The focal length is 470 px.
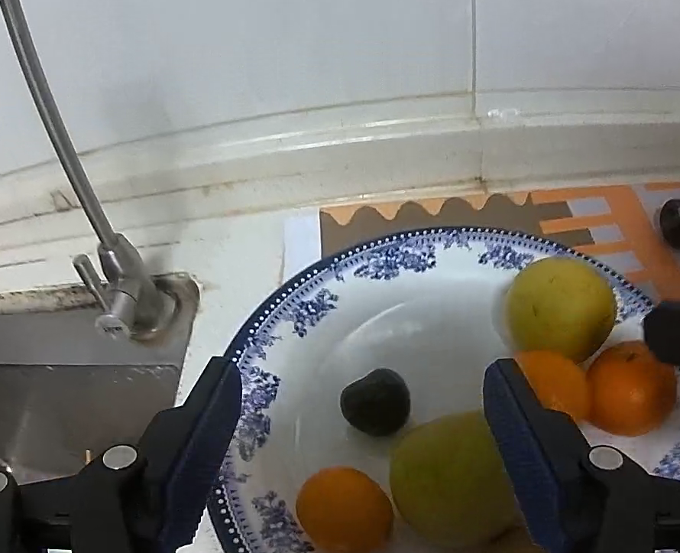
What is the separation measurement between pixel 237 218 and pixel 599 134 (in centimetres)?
25.5

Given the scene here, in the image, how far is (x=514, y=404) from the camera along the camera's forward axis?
9.4 cm

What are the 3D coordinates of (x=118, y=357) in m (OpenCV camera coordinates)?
(-0.134, 0.050, 0.259)

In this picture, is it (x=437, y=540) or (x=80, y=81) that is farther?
(x=80, y=81)

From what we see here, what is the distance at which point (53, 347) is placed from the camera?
0.269 metres

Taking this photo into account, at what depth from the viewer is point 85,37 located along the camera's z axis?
0.236 meters

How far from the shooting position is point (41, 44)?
234mm

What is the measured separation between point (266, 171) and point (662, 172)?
28.8cm

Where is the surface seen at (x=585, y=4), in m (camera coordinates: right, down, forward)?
(0.151, -0.166, 0.225)

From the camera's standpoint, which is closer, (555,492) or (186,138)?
(555,492)

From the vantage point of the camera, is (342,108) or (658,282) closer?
(658,282)

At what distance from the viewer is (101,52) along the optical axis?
24.4 cm

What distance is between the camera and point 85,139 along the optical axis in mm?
288

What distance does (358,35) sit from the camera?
0.812 ft

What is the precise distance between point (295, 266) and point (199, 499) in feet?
0.625

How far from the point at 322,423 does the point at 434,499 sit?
72 millimetres

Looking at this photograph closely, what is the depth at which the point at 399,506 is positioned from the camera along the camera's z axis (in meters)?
0.141
